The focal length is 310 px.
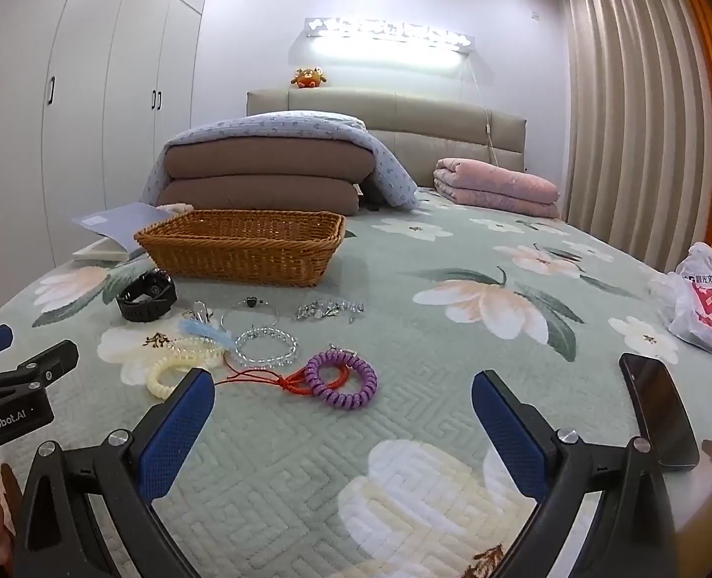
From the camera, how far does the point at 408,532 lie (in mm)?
122

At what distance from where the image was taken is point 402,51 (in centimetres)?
164.8

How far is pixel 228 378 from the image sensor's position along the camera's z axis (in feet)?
0.71

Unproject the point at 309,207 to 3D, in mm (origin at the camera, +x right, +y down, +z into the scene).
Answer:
(-130, -226, 827)

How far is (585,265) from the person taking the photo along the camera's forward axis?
602 millimetres

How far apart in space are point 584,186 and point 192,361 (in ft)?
7.94

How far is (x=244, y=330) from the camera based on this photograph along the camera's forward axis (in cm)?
28.3

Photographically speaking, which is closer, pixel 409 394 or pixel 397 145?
pixel 409 394

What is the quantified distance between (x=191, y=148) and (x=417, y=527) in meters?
0.96

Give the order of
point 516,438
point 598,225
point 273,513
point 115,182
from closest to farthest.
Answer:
point 516,438
point 273,513
point 115,182
point 598,225

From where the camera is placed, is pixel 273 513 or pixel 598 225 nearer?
pixel 273 513

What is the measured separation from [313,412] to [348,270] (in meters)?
0.28

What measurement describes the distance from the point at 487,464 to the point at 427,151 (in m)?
1.90

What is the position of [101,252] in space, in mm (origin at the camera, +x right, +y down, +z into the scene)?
(-483, -68, 430)

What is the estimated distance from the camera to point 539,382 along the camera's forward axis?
23.2cm

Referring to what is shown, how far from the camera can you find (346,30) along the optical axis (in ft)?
4.99

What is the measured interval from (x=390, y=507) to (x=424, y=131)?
1994 millimetres

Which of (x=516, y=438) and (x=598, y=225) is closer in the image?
(x=516, y=438)

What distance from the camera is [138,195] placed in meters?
1.40

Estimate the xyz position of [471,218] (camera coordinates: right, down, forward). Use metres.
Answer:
(0.402, -0.242, 0.992)

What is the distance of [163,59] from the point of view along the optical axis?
1235 millimetres

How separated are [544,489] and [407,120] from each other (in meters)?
2.00

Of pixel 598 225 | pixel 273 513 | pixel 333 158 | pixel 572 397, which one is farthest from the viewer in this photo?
pixel 598 225
